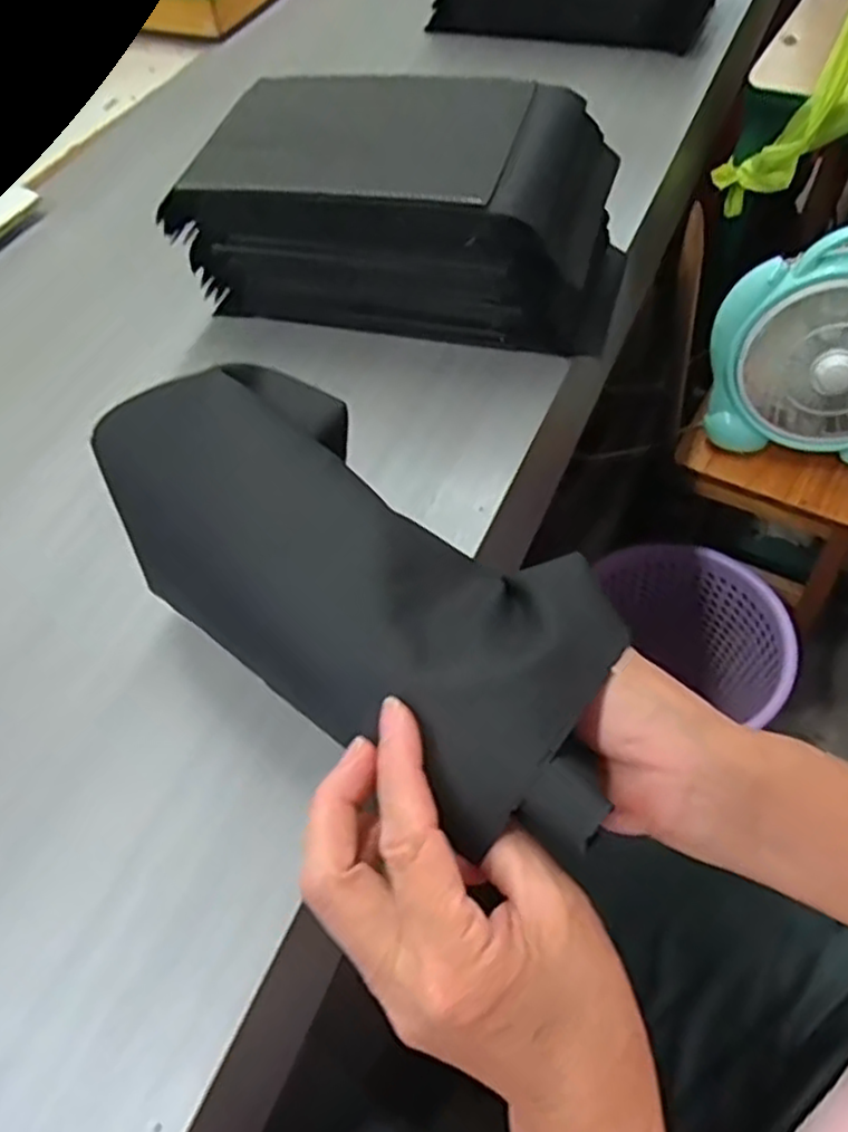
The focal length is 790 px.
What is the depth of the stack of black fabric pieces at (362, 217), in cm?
58.0
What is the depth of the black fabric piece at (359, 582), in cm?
35.5
